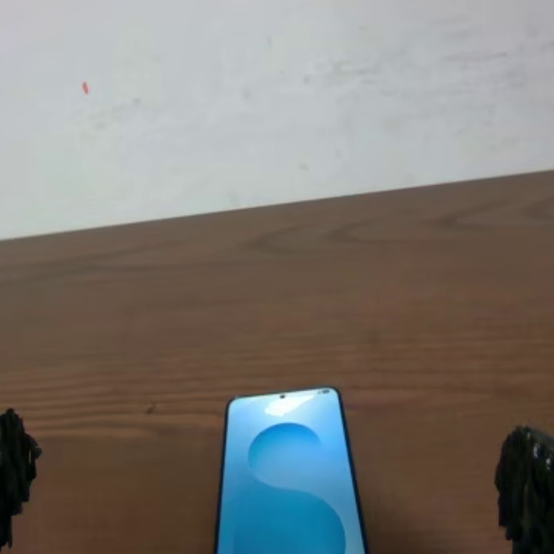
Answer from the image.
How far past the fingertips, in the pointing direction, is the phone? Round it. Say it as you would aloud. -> Twelve centimetres
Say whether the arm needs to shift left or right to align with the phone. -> Right
